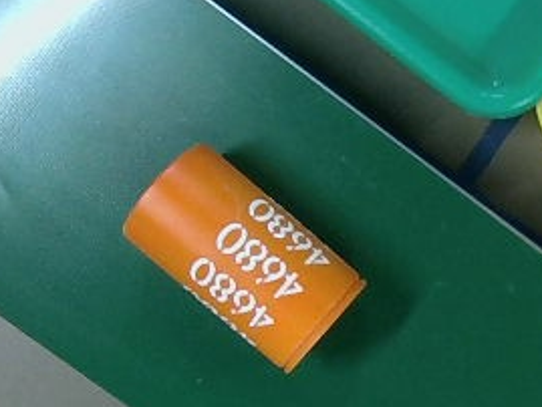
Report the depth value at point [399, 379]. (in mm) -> 370 mm.
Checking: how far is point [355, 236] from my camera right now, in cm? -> 37.1 cm.
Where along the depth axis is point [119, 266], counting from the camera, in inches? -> 15.3 in.
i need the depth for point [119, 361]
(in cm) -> 38.9 cm.
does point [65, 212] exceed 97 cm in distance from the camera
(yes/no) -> No.
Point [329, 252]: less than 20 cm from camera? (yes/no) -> No.
